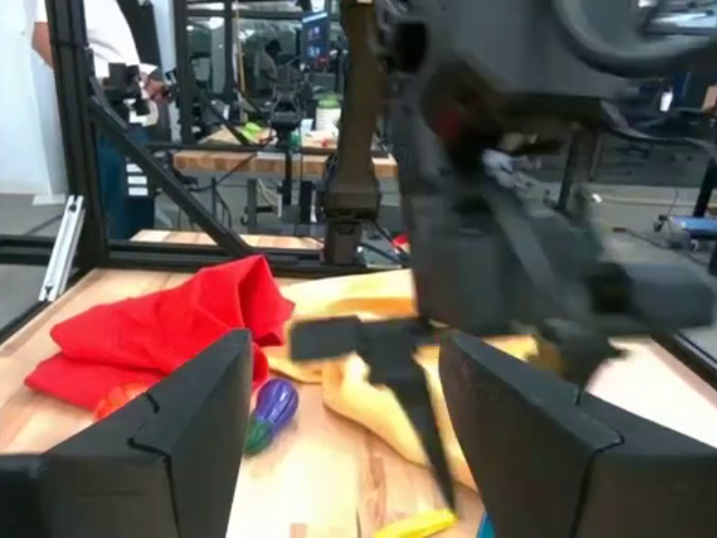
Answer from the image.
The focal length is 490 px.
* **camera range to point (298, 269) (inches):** 26.8
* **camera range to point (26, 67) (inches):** 127.6
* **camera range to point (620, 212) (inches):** 165.5
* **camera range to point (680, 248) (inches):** 139.9
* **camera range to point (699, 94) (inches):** 148.3
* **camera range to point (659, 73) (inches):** 6.2
